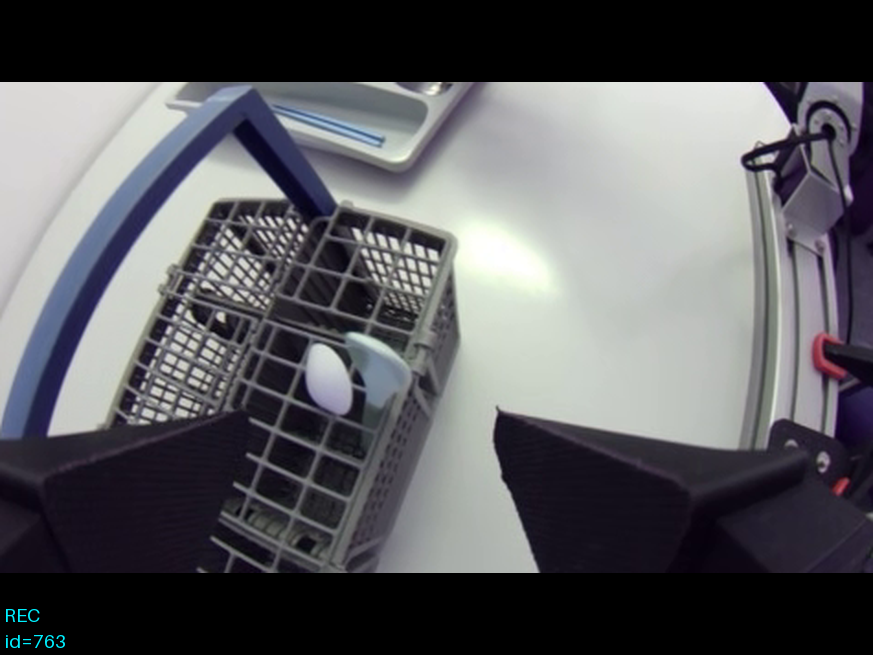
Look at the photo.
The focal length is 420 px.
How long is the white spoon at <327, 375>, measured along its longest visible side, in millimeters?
28 mm.
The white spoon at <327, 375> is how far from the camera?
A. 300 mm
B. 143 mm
B
